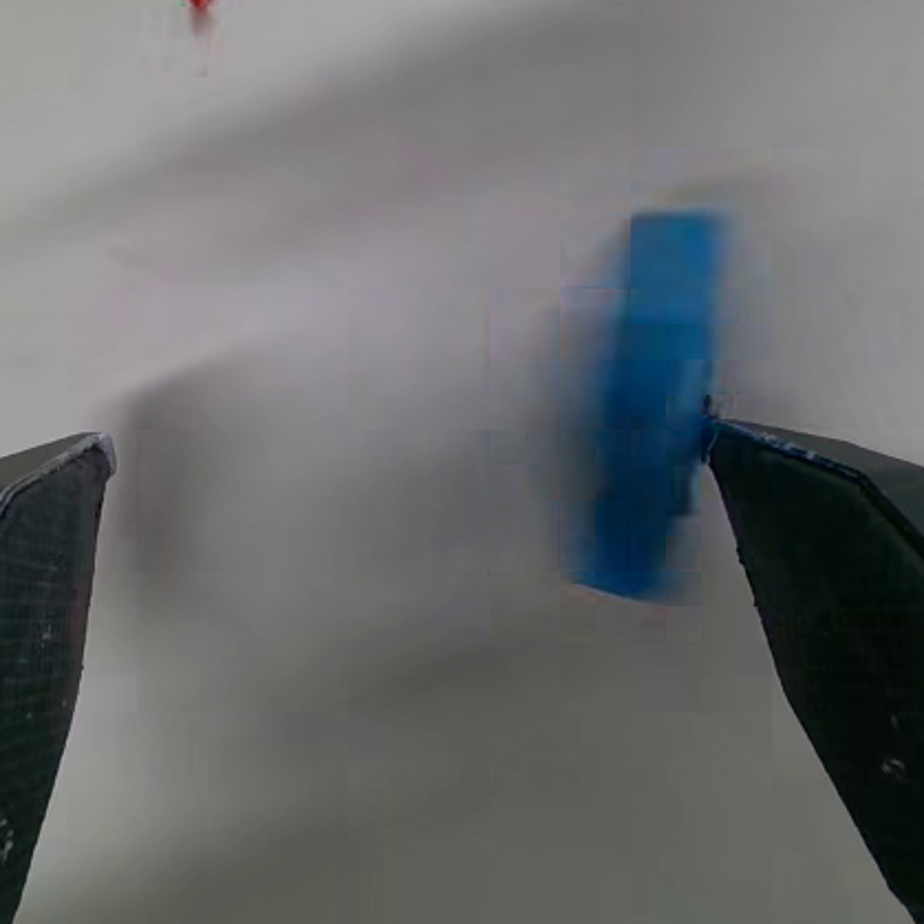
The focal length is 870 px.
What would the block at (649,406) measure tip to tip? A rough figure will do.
2 in.

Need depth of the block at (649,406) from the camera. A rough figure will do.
4 in.

